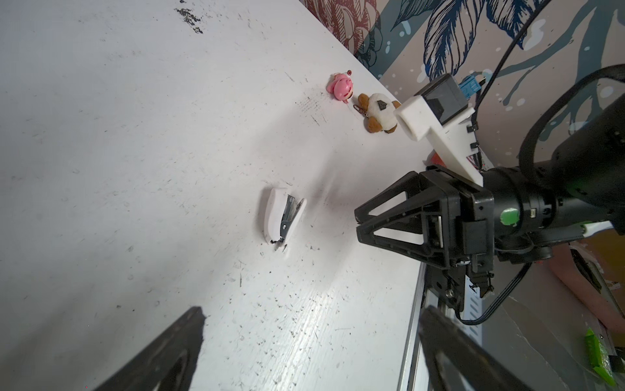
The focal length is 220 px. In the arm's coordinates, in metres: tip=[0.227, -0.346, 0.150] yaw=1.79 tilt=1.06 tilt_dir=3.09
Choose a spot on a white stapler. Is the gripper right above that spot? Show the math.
White stapler: pixel (282, 217)
Spot straight below the gripper: (242, 324)
Error right in the image ≈ 0.027 m
Error up in the image ≈ 0.099 m
Image right, in the arm's axes = (cos(yaw), sin(yaw)) = (cos(1.79), sin(1.79)) = (-0.217, 0.976)
Image up, in the arm's axes = (-sin(yaw), cos(yaw)) = (-0.976, -0.217)
Move = error right × image right + error up × image up = 0.027 × (-0.217, 0.976) + 0.099 × (-0.976, -0.217) = (-0.102, 0.005) m
Target = tip + move = (0.227, -0.346) + (-0.102, 0.005) = (0.125, -0.341) m
Distance to move = √((-0.102)² + 0.005²) = 0.102 m
Lined up (within 0.02 m)? 0.102 ≥ 0.02, so no
